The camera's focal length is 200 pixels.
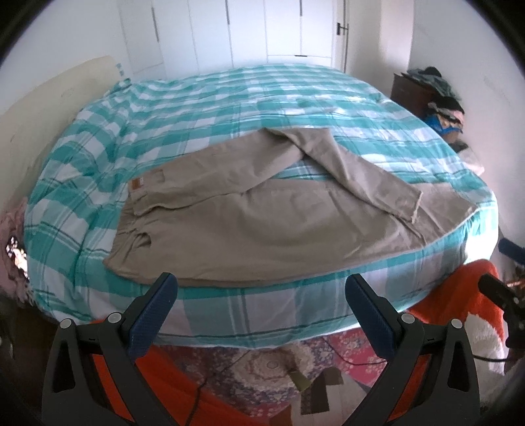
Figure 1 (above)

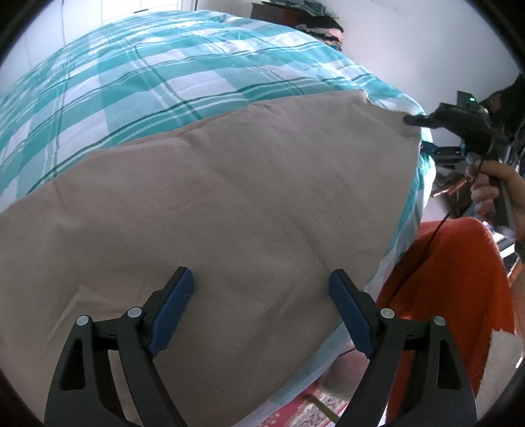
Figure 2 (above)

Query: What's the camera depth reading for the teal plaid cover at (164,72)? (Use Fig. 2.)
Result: ~9.3 inches
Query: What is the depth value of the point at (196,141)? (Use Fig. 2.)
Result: ~6.5 inches
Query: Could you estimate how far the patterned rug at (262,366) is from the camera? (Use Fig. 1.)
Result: ~22.7 inches
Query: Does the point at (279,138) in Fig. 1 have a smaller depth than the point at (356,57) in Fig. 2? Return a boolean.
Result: true
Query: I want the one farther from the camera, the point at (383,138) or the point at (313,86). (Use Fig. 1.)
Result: the point at (313,86)
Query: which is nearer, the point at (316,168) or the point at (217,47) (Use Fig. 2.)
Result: the point at (316,168)
